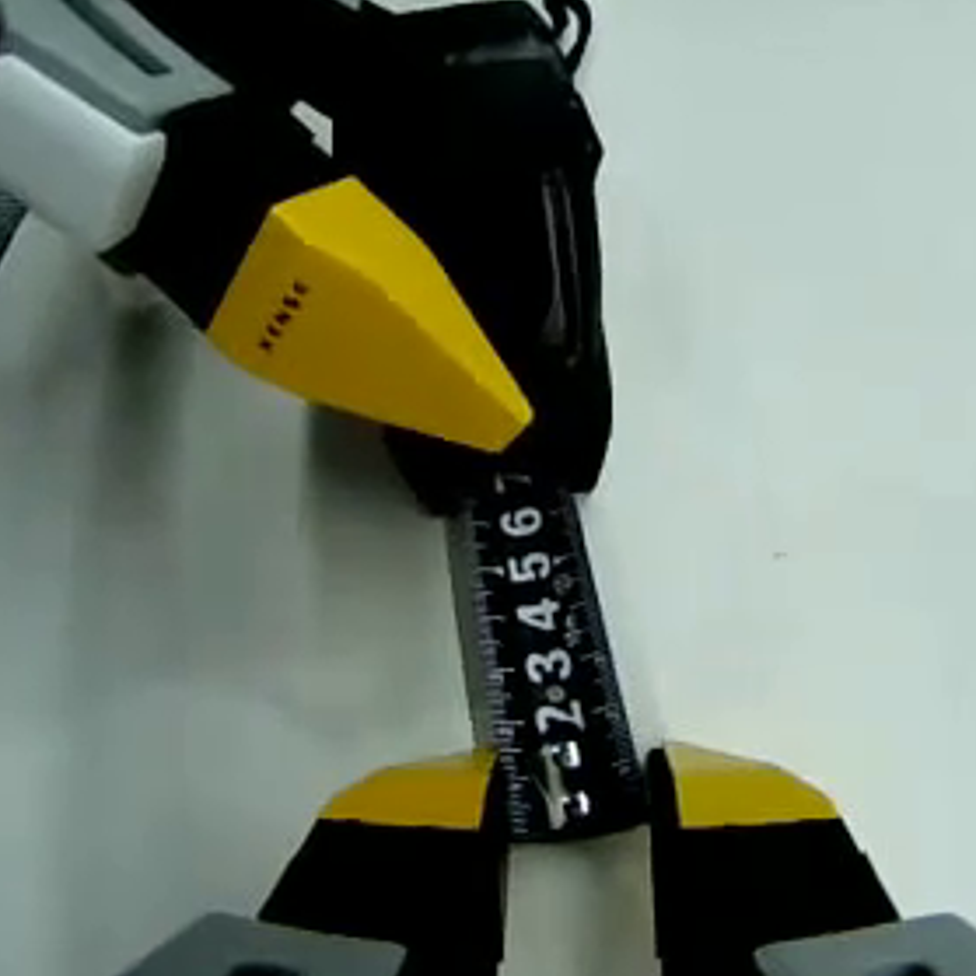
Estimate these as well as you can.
Question: Tell me if the black tape measure located at (533, 620) would slide into a 1 centimetre opening without touching the sides. Write 1 for yes and 0 for no.
Answer: 0

Question: distance camera the black tape measure located at (533, 620)
No need to be exact. Tell me briefly.
Answer: The distance between the lens and the black tape measure located at (533, 620) is 13 centimetres.

